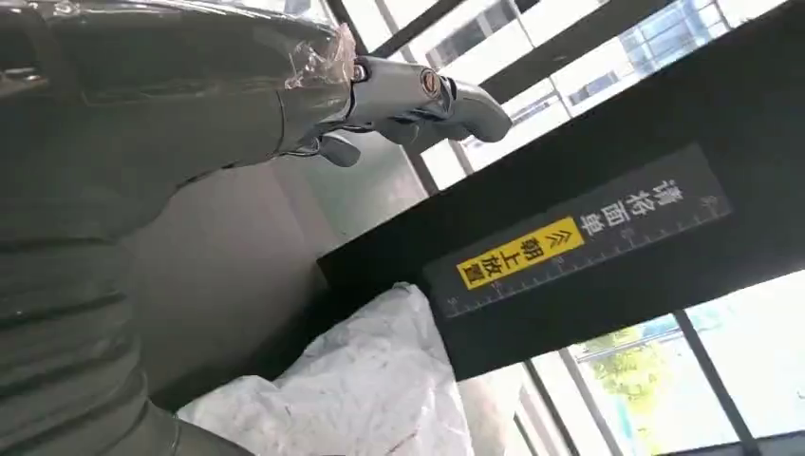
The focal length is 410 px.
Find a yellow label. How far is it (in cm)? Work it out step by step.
Position in the image: (554, 239)
Endpoints: (461, 277), (577, 230)
Apparent size = sqrt((577 - 461)^2 + (277 - 230)^2) = 125 px
Physical size: about 9.0 cm
Depth = focal length * physical size / apparent size = 410 * 9.0 / 125 = 29.5 cm
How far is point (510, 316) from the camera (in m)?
0.30
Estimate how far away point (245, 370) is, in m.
0.26
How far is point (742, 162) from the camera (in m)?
0.23
